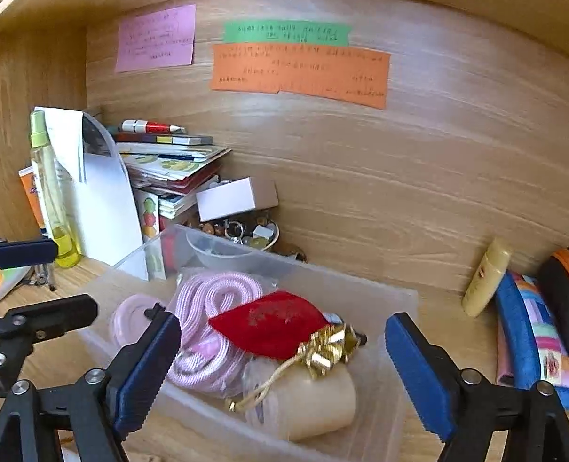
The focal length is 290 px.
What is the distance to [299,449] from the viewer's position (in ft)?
0.383

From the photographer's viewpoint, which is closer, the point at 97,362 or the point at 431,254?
the point at 97,362

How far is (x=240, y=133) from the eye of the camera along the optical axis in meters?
0.345

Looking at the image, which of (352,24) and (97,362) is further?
(352,24)

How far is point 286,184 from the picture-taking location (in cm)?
35.8

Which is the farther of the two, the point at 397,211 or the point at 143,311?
the point at 397,211

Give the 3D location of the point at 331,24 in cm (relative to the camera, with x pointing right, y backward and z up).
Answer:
(5.1, -25.2, 22.4)

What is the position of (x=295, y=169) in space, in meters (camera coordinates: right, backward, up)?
(0.013, -0.346, 0.075)

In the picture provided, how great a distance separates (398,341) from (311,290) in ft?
0.561

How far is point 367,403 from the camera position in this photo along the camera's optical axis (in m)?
0.208

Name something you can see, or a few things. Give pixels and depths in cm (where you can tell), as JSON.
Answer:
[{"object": "red pouch", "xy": [267, 323], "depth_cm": 18.4}, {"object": "pink rope", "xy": [211, 304]}, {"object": "bin", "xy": [375, 459]}, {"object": "blue pencil case", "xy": [535, 337]}]

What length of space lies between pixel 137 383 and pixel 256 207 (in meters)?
0.244

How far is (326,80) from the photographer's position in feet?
0.938

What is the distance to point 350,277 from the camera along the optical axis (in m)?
0.246

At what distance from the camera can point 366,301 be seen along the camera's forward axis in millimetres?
248

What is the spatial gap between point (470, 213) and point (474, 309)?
0.120m

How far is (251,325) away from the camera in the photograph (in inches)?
7.26

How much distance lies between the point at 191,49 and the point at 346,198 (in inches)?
10.88
